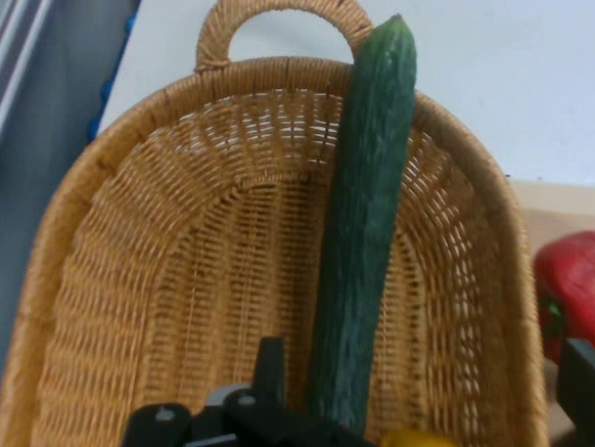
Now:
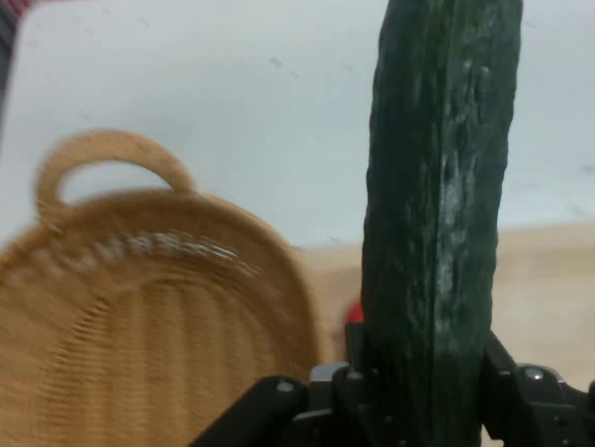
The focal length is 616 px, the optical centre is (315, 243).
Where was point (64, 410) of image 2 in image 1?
[179, 303]
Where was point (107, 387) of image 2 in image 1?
[231, 286]
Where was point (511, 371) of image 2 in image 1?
out of view
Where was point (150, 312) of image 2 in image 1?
[290, 213]
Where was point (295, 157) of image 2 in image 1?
[479, 69]
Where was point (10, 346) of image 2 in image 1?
[133, 216]
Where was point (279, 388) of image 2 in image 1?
on the gripper
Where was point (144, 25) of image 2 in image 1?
out of view
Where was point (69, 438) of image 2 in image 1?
[180, 334]
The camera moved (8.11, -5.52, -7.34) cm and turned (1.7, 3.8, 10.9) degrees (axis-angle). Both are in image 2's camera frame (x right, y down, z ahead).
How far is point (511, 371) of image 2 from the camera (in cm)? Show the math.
In image 1: out of view, so can't triangulate
Depth: about 14.0 cm
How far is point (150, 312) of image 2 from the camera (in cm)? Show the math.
In image 1: (290, 213)
Lens distortion: small
With the camera's turn undone = (290, 213) rotated by (-1.7, -3.8, -10.9) degrees = (246, 240)
Shift in x = 246 - 150 = 96 px
Pixels from centre = 246 - 315 = -69 px
Depth = (focal length * move right - pixels from centre * move ahead) / shift = (616 * 8.11 - (-69) * (-7.34)) / 96 = (4995.76 - 506.46) / 96 = 4489.3 / 96 = 46.8 cm
